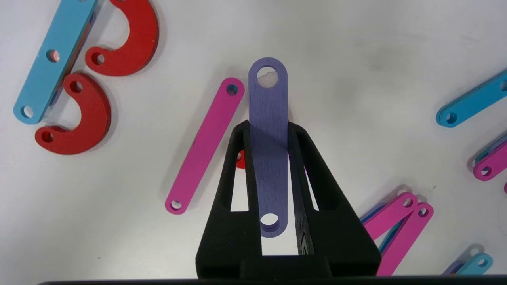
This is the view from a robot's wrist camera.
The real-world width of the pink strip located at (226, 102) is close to 0.8 inches.
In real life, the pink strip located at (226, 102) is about 5.1 inches long.
